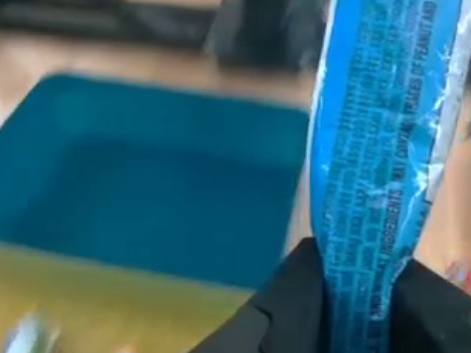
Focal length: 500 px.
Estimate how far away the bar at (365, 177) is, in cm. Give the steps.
Real size: about 2.1 cm
Endpoints: (309, 167), (433, 189)
Size in pixels = sqrt((433 - 309)^2 + (189 - 167)^2) = 126 px
Distance from the camera = focal length * real size / size in pixels = 500 * 2.1 / 126 = 8.3 cm
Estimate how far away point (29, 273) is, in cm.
35.0
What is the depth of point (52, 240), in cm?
41.8
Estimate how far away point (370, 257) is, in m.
0.083
